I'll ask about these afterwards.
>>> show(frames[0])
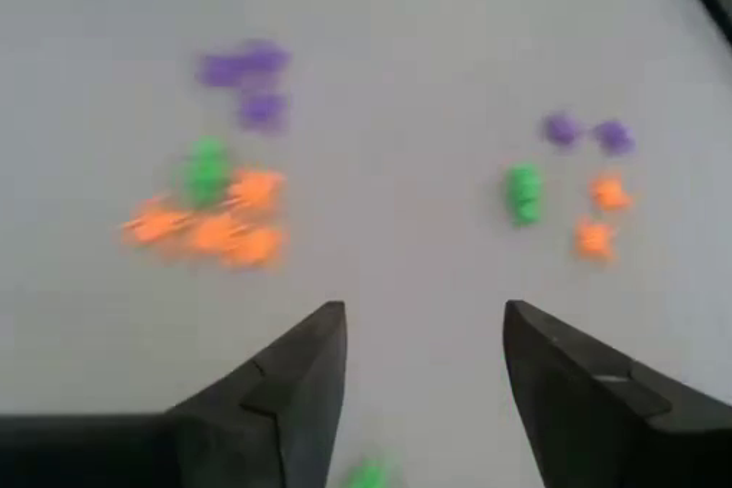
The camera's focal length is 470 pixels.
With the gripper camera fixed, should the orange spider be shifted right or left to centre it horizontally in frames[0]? Right
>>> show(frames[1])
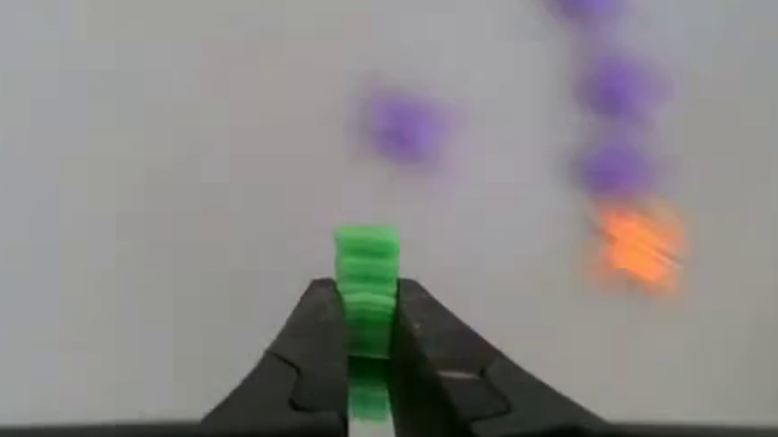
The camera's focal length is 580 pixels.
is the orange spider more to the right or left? Right
